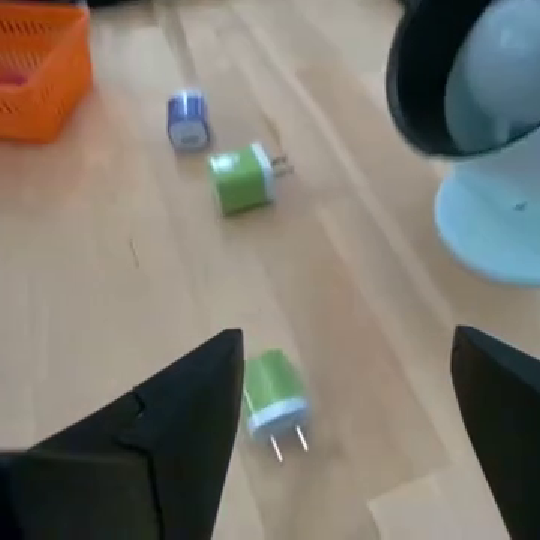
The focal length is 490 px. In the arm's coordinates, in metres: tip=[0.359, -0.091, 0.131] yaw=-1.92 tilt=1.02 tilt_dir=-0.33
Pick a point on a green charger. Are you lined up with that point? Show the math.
Green charger: at (243, 170)
Spot straight below the gripper: (339, 500)
Gap right in the image ≈ -0.055 m
Gap up in the image ≈ 0.189 m
Image right, in the arm's axes = (cos(yaw), sin(yaw)) = (cos(-1.92), sin(-1.92)) = (-0.342, -0.940)
Image up, in the arm's axes = (-sin(yaw), cos(yaw)) = (0.940, -0.342)
Move = gap right × image right + gap up × image up = -0.055 × (-0.342, -0.940) + 0.189 × (0.940, -0.342) = (0.196, -0.013) m
New position = tip + move = (0.359, -0.091) + (0.196, -0.013) = (0.555, -0.104) m
Length of the move = √(0.196² + (-0.013)²) = 0.196 m
Lined up (within 0.02 m)? 0.196 ≥ 0.02, so no
